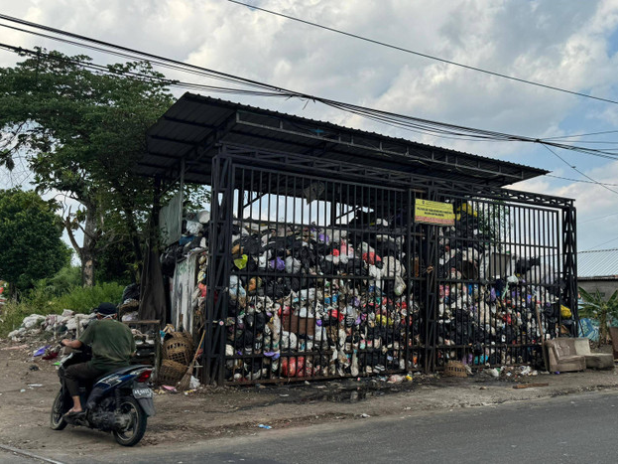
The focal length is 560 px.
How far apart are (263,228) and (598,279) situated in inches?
833

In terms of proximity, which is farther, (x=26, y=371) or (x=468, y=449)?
(x=26, y=371)

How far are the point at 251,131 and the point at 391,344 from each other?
553cm

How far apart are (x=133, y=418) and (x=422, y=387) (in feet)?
19.8

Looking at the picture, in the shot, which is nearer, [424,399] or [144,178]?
[424,399]

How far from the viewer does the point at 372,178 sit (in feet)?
38.4

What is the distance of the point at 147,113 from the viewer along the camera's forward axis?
17.2 metres

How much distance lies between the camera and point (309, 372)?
10.7m

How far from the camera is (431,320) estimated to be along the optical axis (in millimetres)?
12046

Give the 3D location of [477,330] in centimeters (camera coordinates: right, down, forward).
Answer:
(382, 222, 1279)

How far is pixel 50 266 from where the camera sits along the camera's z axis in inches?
1547

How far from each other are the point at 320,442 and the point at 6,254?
1524 inches

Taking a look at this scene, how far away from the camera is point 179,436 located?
6535mm

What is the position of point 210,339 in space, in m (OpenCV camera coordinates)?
(-1.67, 1.83, 9.63)

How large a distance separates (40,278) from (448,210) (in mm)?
34759

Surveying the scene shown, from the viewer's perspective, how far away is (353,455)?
17.9 ft

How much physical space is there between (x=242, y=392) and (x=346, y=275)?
10.1 ft

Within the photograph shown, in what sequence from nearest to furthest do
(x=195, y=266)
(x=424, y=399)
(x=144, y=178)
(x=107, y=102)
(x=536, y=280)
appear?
(x=424, y=399)
(x=195, y=266)
(x=536, y=280)
(x=144, y=178)
(x=107, y=102)

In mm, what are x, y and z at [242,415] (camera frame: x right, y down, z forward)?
(-918, 2535, 7798)

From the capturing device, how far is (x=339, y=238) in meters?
11.1

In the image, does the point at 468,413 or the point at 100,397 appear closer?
the point at 100,397

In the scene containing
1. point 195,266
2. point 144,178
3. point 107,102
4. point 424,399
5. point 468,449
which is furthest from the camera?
point 107,102

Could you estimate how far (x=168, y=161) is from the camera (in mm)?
15021
